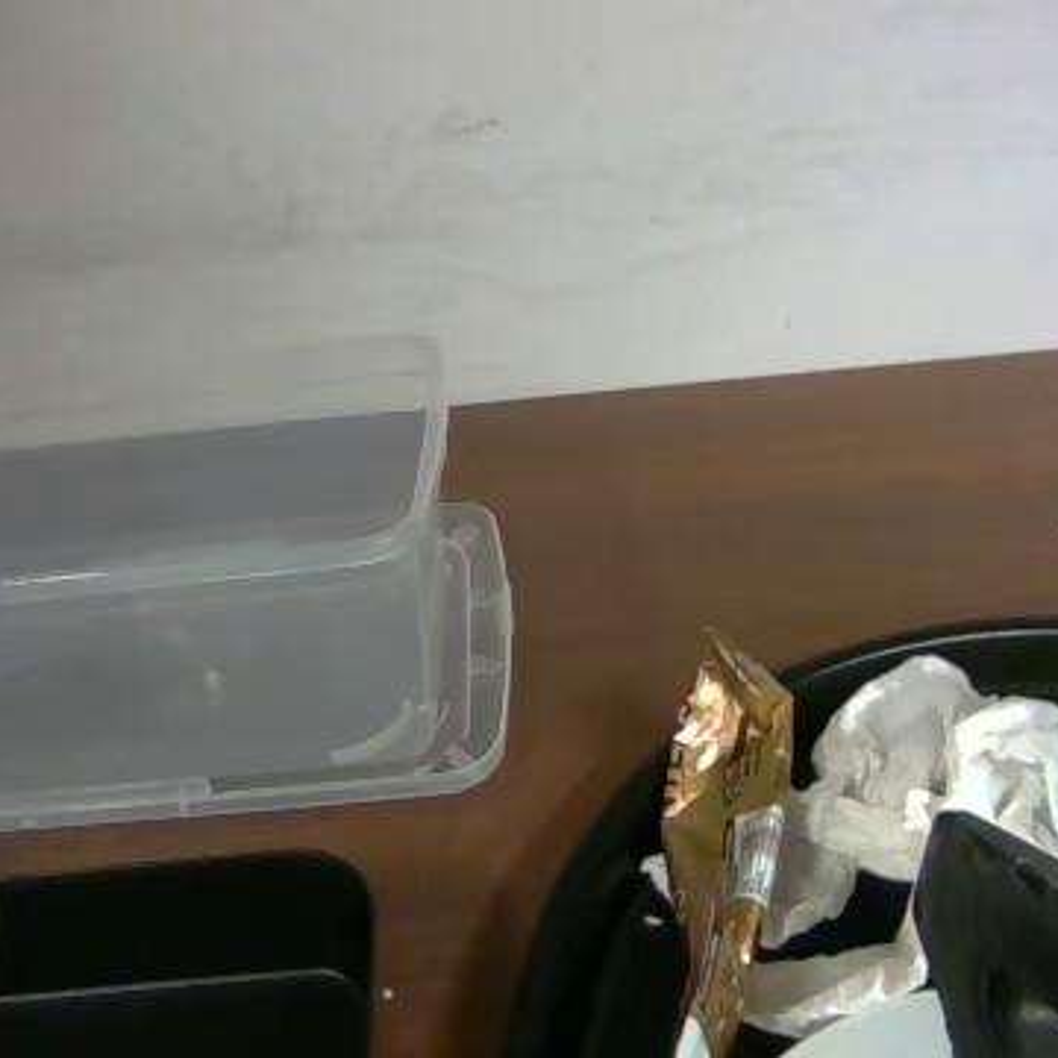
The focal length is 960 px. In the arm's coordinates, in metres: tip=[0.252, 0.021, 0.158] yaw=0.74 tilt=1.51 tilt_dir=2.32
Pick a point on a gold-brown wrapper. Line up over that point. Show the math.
Gold-brown wrapper: pixel (733, 747)
Going straight down, the gripper lands: below the image
Error right in the image ≈ 0.062 m
Error up in the image ≈ 0.142 m
Image right, in the arm's axes = (cos(yaw), sin(yaw)) = (cos(0.74), sin(0.74)) = (0.738, 0.674)
Image up, in the arm's axes = (-sin(yaw), cos(yaw)) = (-0.674, 0.738)
Move = error right × image right + error up × image up = 0.062 × (0.738, 0.674) + 0.142 × (-0.674, 0.738) = (-0.050, 0.147) m
New position = tip + move = (0.252, 0.021) + (-0.050, 0.147) = (0.202, 0.168) m
Distance to move = √((-0.050)² + 0.147²) = 0.155 m
Lined up before moving (within 0.02 m)? 0.155 ≥ 0.02, so no
